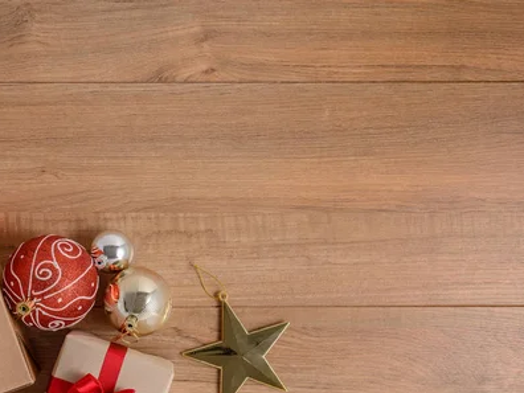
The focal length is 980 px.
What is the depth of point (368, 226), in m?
0.888
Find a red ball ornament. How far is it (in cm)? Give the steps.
Location: (50, 282)
Opposite edges: (3, 293), (97, 273)
Size in pixels = √((97 − 3)² + (293 − 273)²) = 96 px
Physical size ≈ 7.7 cm
Depth = focal length × physical size / size in pixels = 980 × 7.7 / 96 = 78.6 cm
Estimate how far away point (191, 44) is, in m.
0.884
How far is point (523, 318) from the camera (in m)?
0.891
